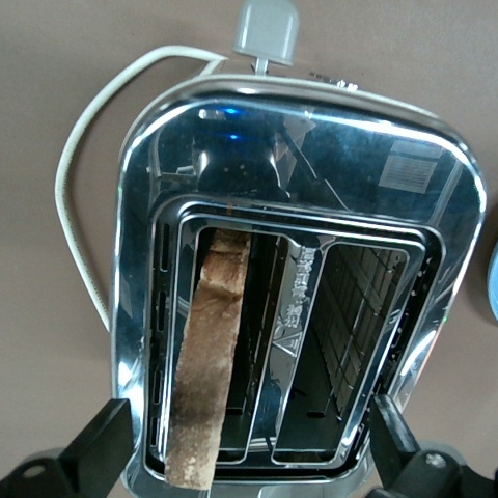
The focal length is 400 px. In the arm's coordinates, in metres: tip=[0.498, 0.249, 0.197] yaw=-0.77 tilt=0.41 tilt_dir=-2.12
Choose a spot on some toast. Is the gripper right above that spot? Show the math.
Toast: pixel (209, 353)
Where the gripper would land: (250, 343)
Gap right in the picture ≈ -0.014 m
Gap up in the picture ≈ 0.037 m, after correcting for the viewing angle (in raw pixels, the point is below the landing spot)
Picture right, in the arm's axes = (cos(yaw), sin(yaw)) = (cos(-0.77), sin(-0.77)) = (0.718, -0.696)
Picture up, in the arm's axes = (-sin(yaw), cos(yaw)) = (0.696, 0.718)
Move = gap right · picture right + gap up · picture up = -0.014 · (0.718, -0.696) + 0.037 · (0.696, 0.718) = (0.016, 0.036) m
Goal = tip + move = (0.498, 0.249) + (0.016, 0.036) = (0.514, 0.285) m
Length of the move = √(0.016² + 0.036²) = 0.039 m
Lined up (within 0.02 m)? 0.039 ≥ 0.02, so no
